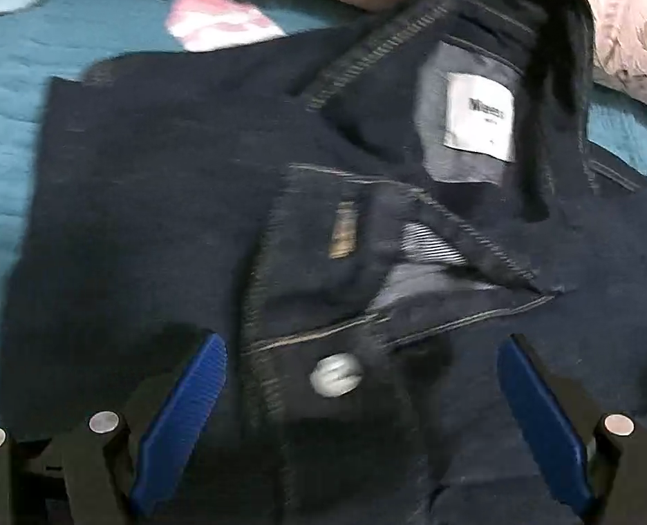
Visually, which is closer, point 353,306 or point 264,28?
point 353,306

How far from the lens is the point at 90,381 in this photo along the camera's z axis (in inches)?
5.34

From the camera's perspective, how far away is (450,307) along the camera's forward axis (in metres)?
0.160

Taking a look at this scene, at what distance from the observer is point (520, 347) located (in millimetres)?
97

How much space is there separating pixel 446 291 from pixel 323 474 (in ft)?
0.271

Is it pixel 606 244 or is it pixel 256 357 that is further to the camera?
pixel 606 244

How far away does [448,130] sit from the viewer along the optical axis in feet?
0.723

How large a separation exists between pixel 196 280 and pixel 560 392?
0.398 ft

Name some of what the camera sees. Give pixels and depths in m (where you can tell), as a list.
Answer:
- white neck label [481, 116]: 0.226 m
- dark denim jacket [376, 223]: 0.148 m
- metal button [336, 376]

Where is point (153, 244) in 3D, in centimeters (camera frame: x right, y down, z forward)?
(-6.4, -0.6, 15.1)

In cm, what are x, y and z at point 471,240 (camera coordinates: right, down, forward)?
(5.5, -0.8, 15.2)

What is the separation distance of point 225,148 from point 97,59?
132mm

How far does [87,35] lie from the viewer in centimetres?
21.0

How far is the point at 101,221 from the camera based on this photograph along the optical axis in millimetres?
152

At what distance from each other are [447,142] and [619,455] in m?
0.192

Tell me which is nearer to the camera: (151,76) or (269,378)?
(269,378)

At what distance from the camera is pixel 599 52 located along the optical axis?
22.9cm

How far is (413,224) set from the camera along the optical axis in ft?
0.488
